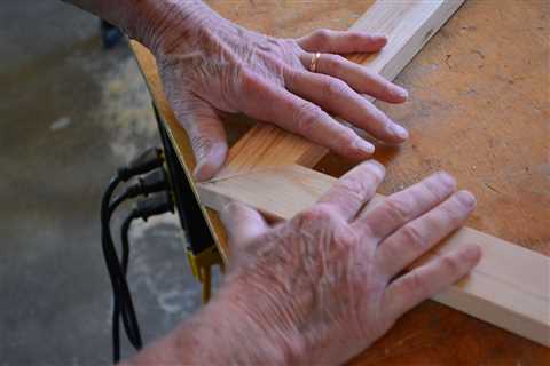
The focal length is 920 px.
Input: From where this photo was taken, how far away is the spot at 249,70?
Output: 0.751 m
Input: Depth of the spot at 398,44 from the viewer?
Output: 0.798 m
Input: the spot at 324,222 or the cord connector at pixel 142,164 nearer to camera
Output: The spot at 324,222
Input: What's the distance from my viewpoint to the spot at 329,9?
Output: 0.867 m
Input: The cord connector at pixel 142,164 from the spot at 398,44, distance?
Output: 0.299 m
